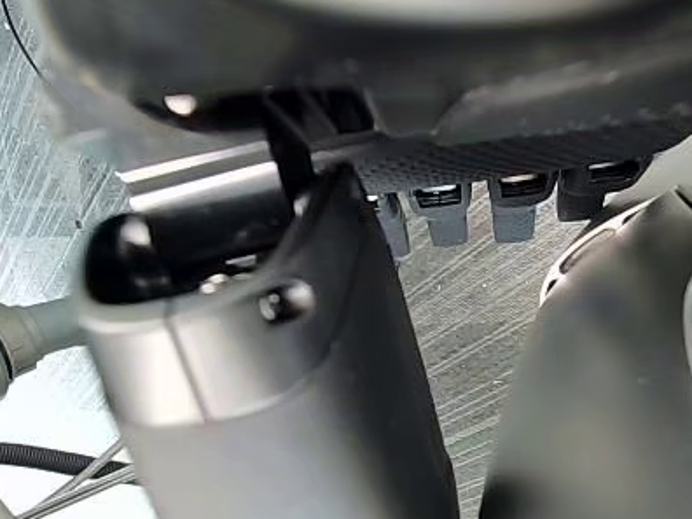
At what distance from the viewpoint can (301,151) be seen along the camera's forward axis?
69mm

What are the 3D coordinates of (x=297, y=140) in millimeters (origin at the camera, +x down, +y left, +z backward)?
(-15, 6, -69)

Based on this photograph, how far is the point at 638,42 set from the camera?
0.047 m

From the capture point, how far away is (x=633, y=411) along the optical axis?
0.065 m

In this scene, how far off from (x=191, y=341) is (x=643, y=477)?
2.11 inches

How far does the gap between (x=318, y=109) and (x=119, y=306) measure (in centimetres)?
3.6

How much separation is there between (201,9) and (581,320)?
76mm

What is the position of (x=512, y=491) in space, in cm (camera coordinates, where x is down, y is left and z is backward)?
(3.3, -2.3, -7.0)

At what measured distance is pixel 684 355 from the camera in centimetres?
6.8

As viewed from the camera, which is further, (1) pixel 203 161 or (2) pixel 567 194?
(2) pixel 567 194

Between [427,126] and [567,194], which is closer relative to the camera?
[427,126]

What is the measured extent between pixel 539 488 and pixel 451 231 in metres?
0.081

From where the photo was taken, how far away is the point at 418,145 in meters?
0.091

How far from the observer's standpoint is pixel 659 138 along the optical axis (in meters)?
0.085

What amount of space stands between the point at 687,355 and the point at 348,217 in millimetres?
51

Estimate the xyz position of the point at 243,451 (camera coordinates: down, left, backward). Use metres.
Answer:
(0.019, 0.010, -0.051)

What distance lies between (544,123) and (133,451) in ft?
0.178

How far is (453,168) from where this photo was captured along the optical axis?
0.099m

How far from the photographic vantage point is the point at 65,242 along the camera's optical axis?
3.926ft

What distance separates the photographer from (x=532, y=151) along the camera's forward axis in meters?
0.093
